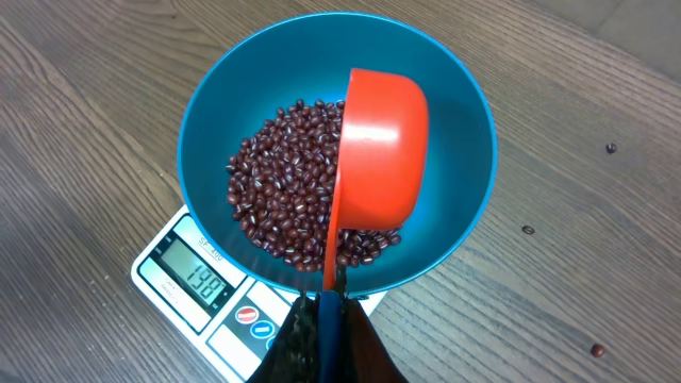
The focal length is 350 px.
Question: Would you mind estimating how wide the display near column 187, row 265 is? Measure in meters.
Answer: 0.019 meters

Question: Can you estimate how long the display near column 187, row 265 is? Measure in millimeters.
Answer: 50 millimeters

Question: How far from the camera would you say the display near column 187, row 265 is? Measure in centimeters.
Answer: 24.7 centimeters

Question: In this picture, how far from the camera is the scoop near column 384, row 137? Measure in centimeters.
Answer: 12.2 centimeters

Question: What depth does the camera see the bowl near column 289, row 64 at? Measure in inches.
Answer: 9.2 inches

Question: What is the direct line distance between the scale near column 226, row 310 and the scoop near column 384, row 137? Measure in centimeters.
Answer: 17.7 centimeters

